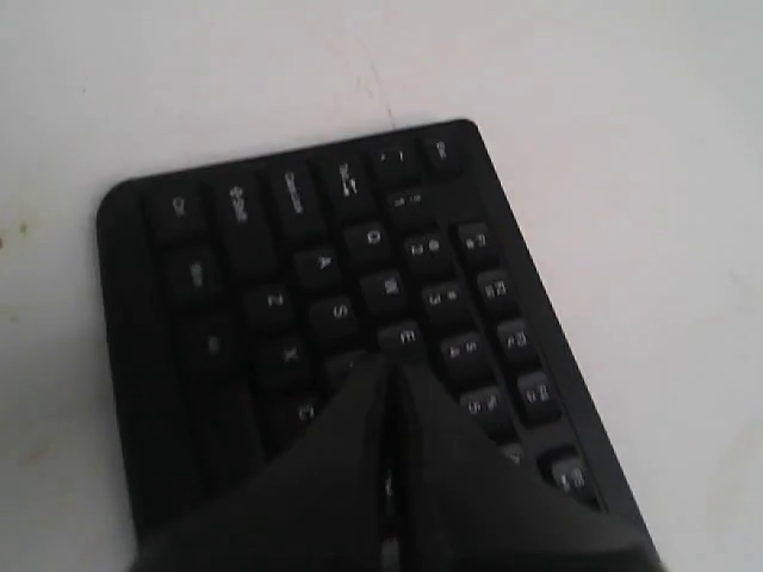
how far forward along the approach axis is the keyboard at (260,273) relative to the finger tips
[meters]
0.074
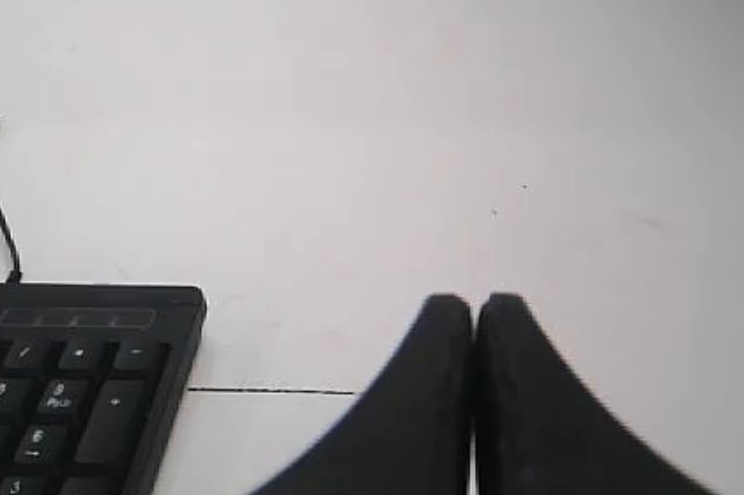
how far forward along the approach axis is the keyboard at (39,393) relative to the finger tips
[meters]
0.154
